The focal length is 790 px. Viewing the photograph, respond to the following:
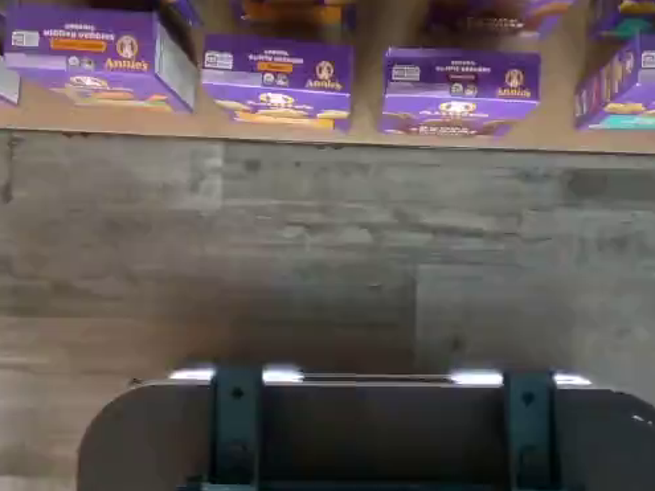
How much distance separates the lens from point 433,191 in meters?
1.011

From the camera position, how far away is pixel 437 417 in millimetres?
673

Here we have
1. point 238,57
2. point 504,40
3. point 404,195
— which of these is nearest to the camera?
point 238,57

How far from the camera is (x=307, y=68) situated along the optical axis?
0.735 metres

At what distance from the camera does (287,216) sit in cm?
101.4

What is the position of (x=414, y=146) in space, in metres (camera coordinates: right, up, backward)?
(0.111, 0.126, -1.015)

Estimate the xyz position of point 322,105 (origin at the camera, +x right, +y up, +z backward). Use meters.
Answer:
(-0.005, 0.137, -0.785)

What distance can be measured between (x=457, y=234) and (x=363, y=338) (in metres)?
0.177

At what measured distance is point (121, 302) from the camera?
1.019 meters

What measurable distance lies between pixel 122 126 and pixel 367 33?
0.309 metres

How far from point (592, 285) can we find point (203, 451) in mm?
565

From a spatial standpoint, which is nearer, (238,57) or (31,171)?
(238,57)

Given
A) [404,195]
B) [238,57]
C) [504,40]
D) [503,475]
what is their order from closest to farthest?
[503,475]
[238,57]
[504,40]
[404,195]

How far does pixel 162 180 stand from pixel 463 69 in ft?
1.466

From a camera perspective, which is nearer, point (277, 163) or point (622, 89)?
point (622, 89)

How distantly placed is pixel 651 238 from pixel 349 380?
507 mm

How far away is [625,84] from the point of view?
765 millimetres

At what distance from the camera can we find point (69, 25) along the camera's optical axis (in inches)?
29.07

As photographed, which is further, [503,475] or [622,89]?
[622,89]

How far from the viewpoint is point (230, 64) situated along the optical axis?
73.7 cm

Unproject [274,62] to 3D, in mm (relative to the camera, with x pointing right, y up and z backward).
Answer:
(-48, 167, -736)

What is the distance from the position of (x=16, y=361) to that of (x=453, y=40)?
0.673 m

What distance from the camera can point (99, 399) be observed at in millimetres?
1019
